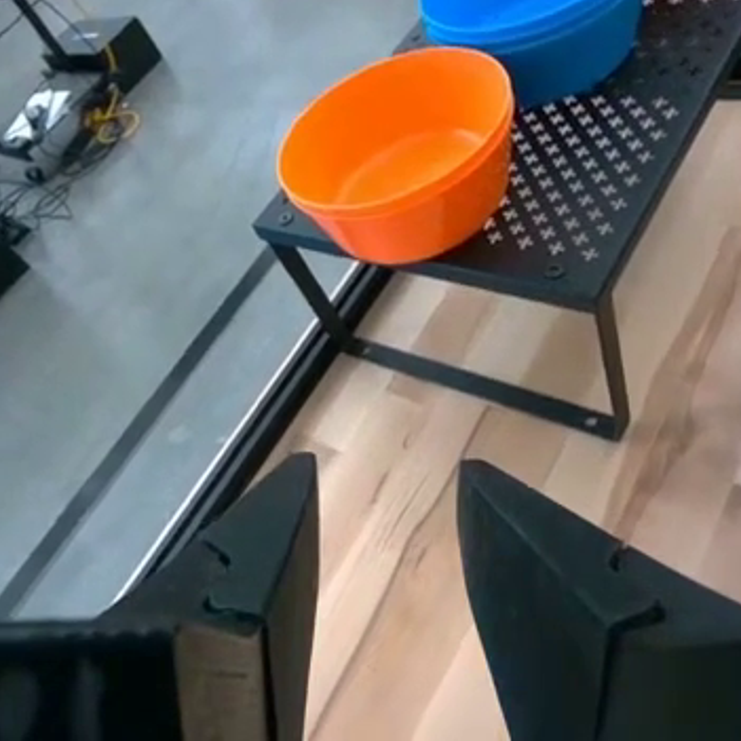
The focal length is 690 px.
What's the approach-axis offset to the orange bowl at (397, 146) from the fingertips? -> about 12.2in
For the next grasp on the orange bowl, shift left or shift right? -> right
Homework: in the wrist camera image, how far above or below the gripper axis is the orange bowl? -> up 1.6in
